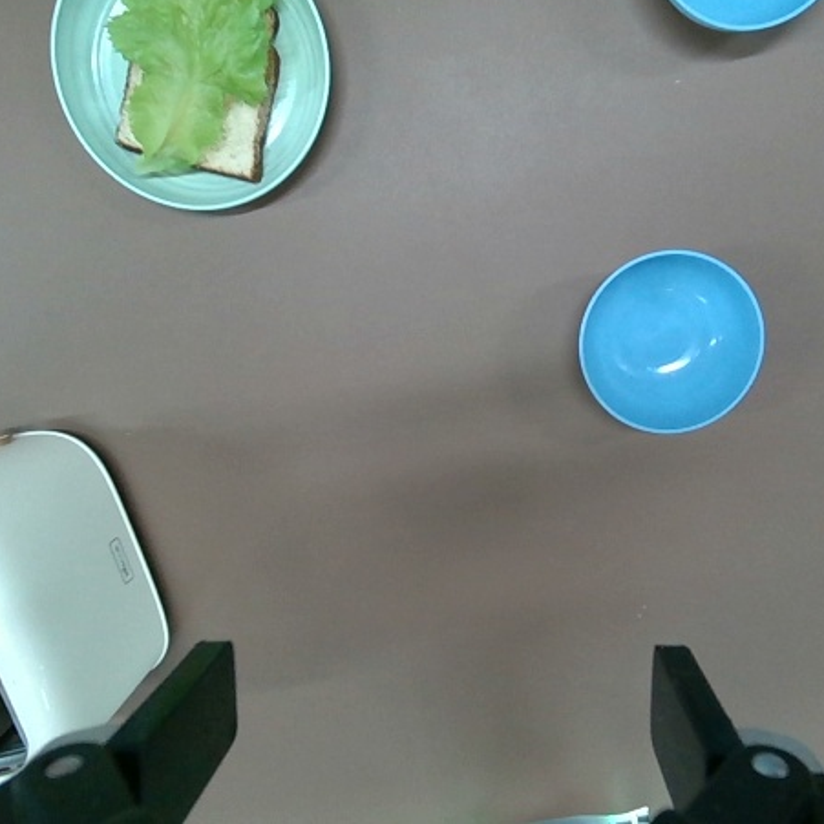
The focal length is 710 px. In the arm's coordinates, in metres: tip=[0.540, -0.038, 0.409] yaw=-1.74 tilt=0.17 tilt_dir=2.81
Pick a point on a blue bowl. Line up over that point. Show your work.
Blue bowl: at (671, 331)
Going straight down, the gripper lands at: (492, 341)
Offset right in the picture ≈ 0.139 m
Offset up in the picture ≈ 0.007 m
Picture right, in the arm's axes = (cos(yaw), sin(yaw)) = (cos(-1.74), sin(-1.74)) = (-0.168, -0.986)
Picture up, in the arm's axes = (-sin(yaw), cos(yaw)) = (0.986, -0.168)
Move = offset right * picture right + offset up * picture up = 0.139 * (-0.168, -0.986) + 0.007 * (0.986, -0.168) = (-0.016, -0.138) m
Target = tip + move = (0.540, -0.038) + (-0.016, -0.138) = (0.524, -0.176) m
Distance to move = sqrt((-0.016)^2 + (-0.138)^2) = 0.139 m
Lined up before moving (within 0.02 m)? 0.139 >= 0.02, so no
